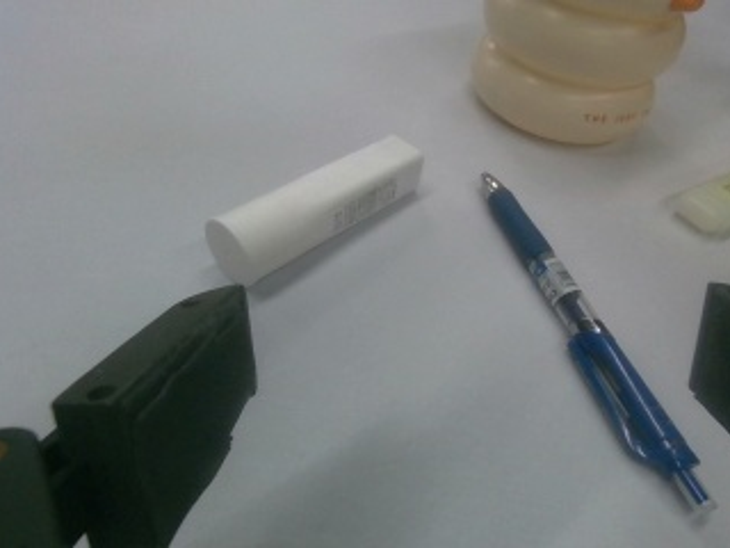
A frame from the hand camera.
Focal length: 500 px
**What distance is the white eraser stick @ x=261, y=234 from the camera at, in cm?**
Around 15.9 cm.

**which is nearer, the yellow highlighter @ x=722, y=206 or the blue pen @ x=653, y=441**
The blue pen.

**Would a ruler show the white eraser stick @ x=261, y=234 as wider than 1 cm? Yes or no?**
Yes.

